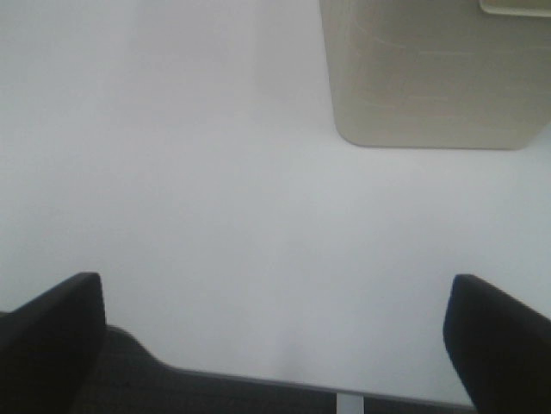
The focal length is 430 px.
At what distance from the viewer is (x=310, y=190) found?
0.432 metres

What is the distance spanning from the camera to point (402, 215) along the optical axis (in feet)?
1.369

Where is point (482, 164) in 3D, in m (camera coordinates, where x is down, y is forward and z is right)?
(-0.029, 0.456, 0.217)

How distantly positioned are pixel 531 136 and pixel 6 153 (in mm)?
536

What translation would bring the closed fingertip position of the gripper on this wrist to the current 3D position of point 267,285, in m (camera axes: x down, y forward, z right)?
(0.049, 0.251, -0.007)

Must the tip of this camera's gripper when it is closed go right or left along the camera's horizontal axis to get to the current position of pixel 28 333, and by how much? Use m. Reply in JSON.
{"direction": "left", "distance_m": 0.049}

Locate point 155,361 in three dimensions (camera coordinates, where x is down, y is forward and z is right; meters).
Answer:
(0.132, 0.339, -0.094)

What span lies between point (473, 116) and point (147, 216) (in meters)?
0.324

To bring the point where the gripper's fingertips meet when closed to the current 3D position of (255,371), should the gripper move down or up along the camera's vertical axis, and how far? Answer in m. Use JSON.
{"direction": "down", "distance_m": 0.106}

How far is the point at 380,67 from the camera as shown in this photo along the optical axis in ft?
1.177

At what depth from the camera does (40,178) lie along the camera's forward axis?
431 mm

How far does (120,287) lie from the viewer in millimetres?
369

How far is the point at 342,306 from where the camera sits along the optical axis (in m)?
0.362

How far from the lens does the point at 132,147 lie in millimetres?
456

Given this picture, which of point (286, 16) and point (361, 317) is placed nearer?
point (361, 317)

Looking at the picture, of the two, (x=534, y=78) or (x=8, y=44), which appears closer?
(x=534, y=78)

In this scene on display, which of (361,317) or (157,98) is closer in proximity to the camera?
(361,317)

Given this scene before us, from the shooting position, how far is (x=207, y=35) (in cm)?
56.2

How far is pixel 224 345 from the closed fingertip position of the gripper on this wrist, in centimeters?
24.2

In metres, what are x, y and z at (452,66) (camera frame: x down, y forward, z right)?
(-0.103, 0.357, 0.145)

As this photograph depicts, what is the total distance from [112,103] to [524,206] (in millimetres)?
448

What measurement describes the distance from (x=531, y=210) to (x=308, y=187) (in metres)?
0.217

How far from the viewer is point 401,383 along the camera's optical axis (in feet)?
1.077

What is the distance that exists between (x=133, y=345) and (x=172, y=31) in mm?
397

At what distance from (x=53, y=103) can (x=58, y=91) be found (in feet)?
0.062
